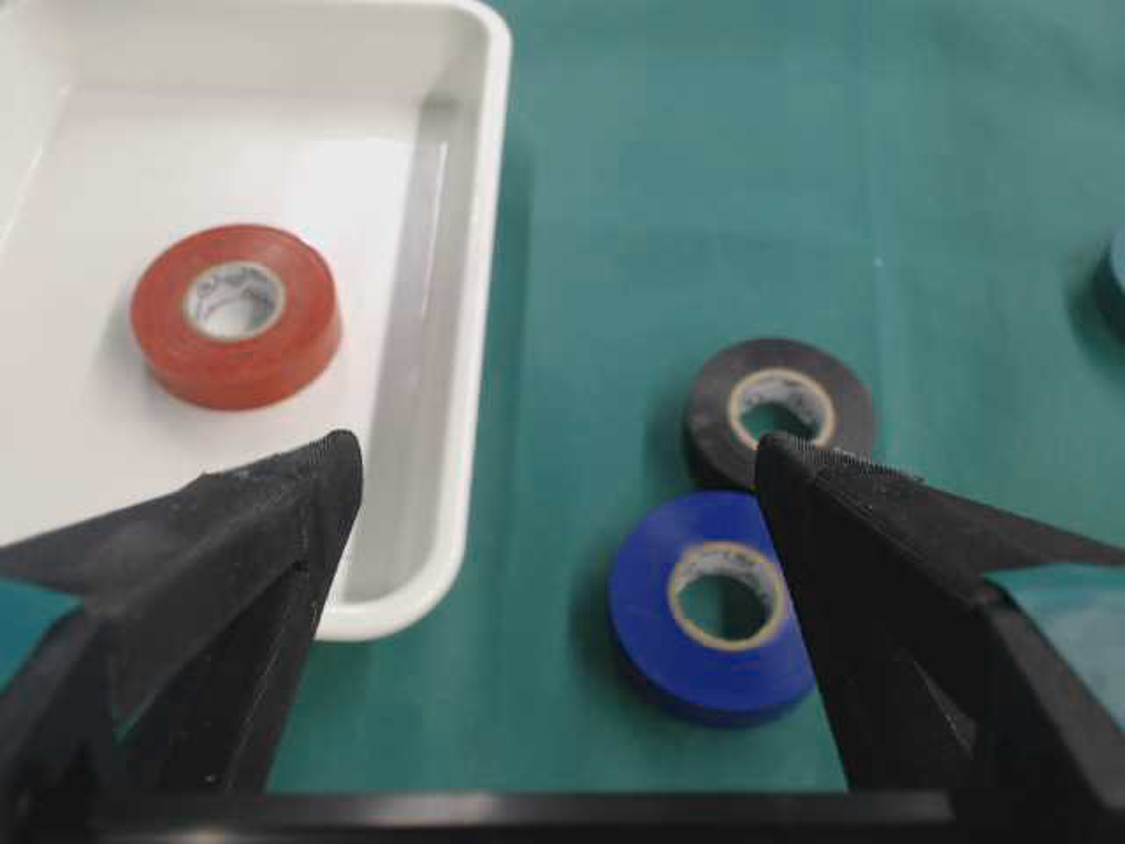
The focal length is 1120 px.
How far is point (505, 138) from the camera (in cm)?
49.6
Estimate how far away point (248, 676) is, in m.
0.132
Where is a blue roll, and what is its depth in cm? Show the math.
Position in the image: (716, 681)
Edges: (667, 506), (737, 725)
Apparent size = sqrt((737 - 667)^2 + (725 - 506)^2) = 230 px
Real size: about 7.4 cm
Depth = focal length * real size / apparent size = 1120 * 7.4 / 230 = 36.0 cm
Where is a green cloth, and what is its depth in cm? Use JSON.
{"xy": [881, 183], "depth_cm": 48.5}
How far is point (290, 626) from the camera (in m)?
0.139
